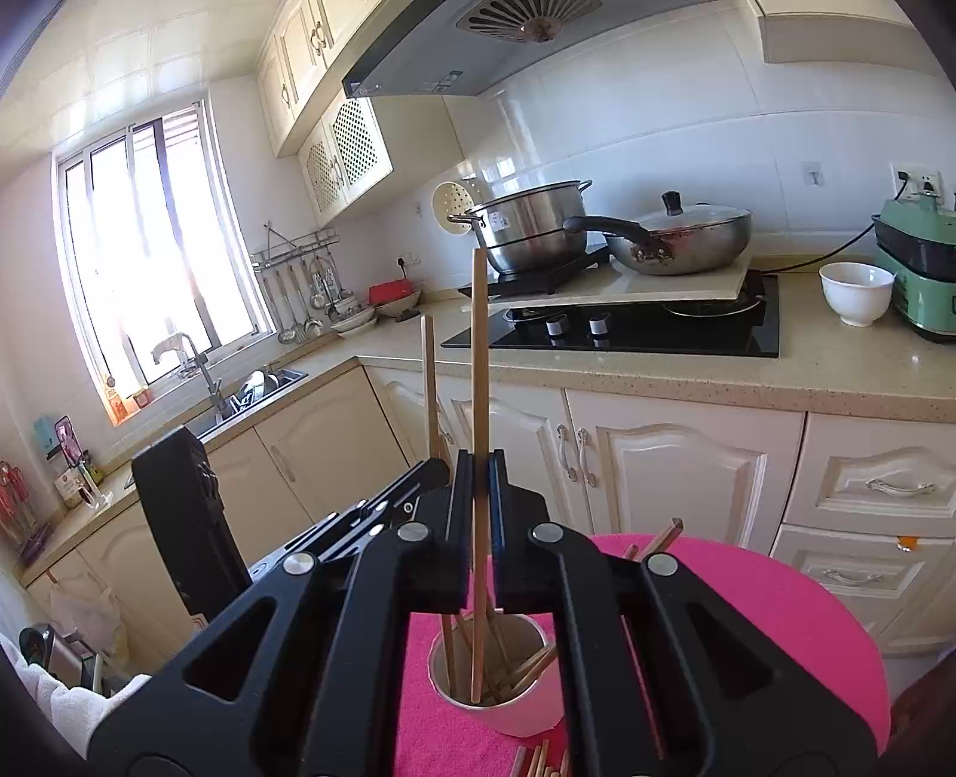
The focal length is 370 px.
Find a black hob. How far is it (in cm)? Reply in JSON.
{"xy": [745, 327], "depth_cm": 48.0}
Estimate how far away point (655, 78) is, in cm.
63.4
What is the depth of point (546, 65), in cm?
80.2
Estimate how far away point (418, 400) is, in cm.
102.3
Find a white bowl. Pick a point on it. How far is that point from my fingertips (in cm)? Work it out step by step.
Where the fingertips would meet: pixel (484, 469), depth ~ 12.9 cm
White bowl: pixel (393, 308), depth ~ 160.6 cm
Ahead = object depth - fingertip depth = 160.6 - 12.9 = 147.7 cm
Right of the fingertips ~ -39.5 cm
Down from the fingertips ~ -30.1 cm
Straight-line distance = sqrt(ahead**2 + right**2 + down**2) = sqrt(147.7**2 + (-39.5)**2 + (-30.1)**2) = 155.8 cm
